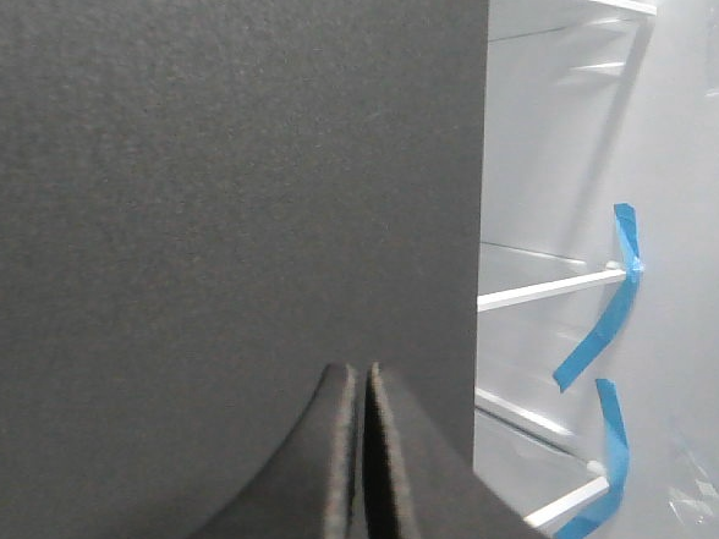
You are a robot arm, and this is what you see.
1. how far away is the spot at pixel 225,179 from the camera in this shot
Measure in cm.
About 24.5 centimetres
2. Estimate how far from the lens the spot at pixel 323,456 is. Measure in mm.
About 83 millimetres
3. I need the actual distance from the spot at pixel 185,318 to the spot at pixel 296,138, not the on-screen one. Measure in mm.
About 90 millimetres
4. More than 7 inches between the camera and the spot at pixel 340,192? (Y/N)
Y
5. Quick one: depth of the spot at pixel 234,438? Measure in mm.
About 267 millimetres
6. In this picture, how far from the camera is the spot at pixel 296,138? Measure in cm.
About 26.2 centimetres
